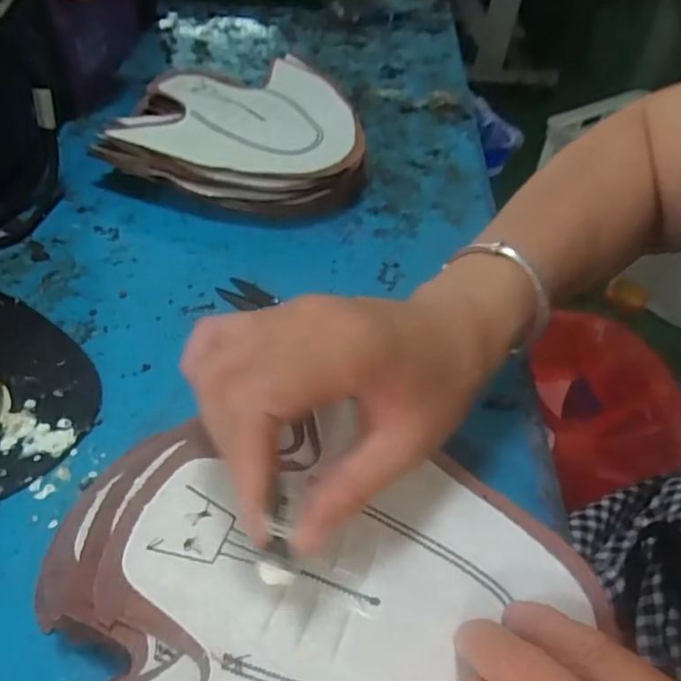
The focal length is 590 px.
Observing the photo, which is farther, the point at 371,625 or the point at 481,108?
the point at 481,108

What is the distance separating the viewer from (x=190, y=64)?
66.9cm

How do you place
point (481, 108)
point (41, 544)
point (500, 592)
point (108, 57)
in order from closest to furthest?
point (500, 592) < point (41, 544) < point (108, 57) < point (481, 108)

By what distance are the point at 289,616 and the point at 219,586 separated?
0.029m

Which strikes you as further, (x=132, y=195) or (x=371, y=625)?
(x=132, y=195)

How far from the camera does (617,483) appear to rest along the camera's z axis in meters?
0.595

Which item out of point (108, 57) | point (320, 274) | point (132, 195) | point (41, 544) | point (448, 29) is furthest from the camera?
point (448, 29)

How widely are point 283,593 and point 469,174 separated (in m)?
0.420

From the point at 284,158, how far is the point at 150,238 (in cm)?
11.6

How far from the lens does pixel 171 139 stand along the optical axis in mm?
449

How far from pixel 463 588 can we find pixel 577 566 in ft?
0.140

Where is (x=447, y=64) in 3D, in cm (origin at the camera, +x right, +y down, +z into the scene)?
(11.9, -31.2, 71.7)

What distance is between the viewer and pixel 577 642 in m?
0.175

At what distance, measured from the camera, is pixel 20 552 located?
0.245 meters

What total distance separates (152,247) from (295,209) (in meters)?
0.111

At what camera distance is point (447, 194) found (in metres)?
0.508

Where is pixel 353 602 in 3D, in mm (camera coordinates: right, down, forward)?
(5, 98, 212)

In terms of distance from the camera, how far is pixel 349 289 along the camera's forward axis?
405mm

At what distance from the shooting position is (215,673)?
18.7 centimetres

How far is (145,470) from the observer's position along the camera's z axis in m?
0.243

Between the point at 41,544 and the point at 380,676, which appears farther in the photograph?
the point at 41,544

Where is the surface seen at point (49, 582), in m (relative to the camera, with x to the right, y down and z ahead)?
(-0.115, 0.096, 0.215)

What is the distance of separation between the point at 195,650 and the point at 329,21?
80.0 cm
